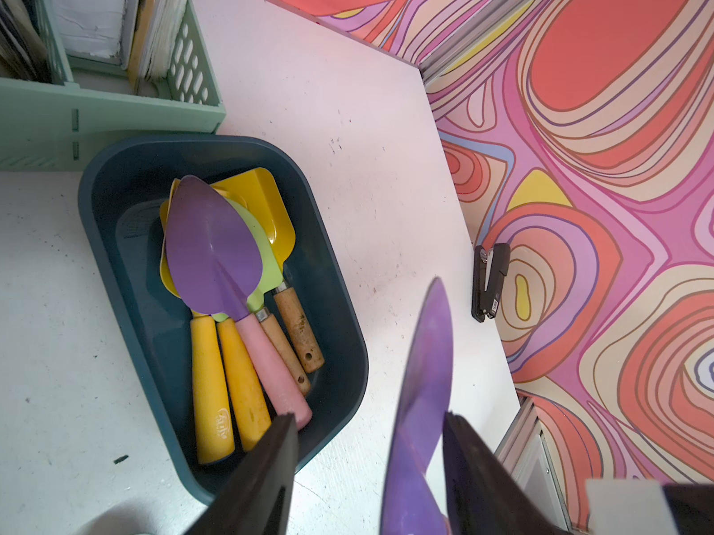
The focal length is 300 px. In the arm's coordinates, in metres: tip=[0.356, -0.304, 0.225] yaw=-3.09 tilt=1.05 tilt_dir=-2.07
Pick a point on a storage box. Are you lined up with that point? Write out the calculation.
Storage box: at (91, 194)
Spot straight below the gripper: (198, 405)
Gap right in the image ~ -0.089 m
Gap up in the image ~ 0.112 m
Image right, in the arm's axes = (cos(yaw), sin(yaw)) = (cos(-3.09), sin(-3.09)) = (-0.999, -0.052)
Image up, in the arm's axes = (-sin(yaw), cos(yaw)) = (0.052, -0.999)
Move = gap right * image right + gap up * image up = -0.089 * (-0.999, -0.052) + 0.112 * (0.052, -0.999) = (0.095, -0.107) m
Target = tip + move = (0.356, -0.304) + (0.095, -0.107) = (0.451, -0.411) m
Distance to move = sqrt(0.095**2 + (-0.107)**2) = 0.143 m
Lined up (within 0.02 m)? 0.143 >= 0.02, so no
